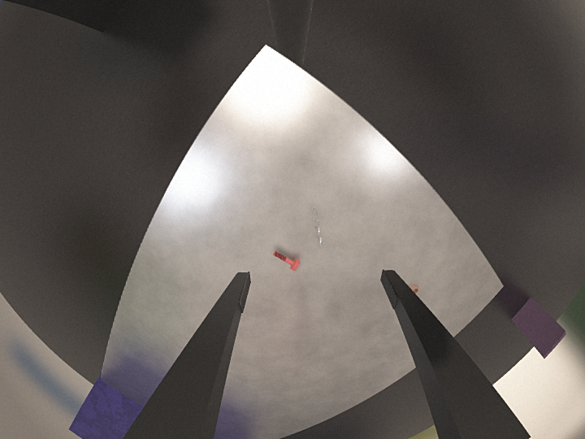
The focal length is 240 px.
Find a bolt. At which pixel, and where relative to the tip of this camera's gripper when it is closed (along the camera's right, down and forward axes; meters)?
(288, 261), offset (-0.019, 0.033, 0.240)

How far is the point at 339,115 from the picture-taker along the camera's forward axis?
1.013ft

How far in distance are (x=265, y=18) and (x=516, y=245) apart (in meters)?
2.43

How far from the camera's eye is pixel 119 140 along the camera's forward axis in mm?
1159

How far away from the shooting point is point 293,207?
35.5 cm

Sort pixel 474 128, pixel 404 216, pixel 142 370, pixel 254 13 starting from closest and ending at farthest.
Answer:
pixel 404 216 < pixel 142 370 < pixel 254 13 < pixel 474 128

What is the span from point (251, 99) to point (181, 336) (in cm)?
48.7

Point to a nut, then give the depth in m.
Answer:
[415, 287], 0.397 m

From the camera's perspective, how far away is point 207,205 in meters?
0.35

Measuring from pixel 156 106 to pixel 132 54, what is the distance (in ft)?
1.37

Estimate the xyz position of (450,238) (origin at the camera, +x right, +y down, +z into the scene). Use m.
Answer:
(0.286, 0.035, 0.373)

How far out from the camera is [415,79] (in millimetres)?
1054

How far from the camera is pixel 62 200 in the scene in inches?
50.45

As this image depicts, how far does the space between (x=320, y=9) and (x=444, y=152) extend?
41.81 inches

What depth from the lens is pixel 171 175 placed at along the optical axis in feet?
4.08

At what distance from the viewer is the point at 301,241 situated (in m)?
0.37

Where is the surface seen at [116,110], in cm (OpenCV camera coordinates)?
(-106.7, -65.8, 109.6)

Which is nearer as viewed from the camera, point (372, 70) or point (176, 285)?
point (176, 285)

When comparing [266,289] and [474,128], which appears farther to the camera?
[474,128]
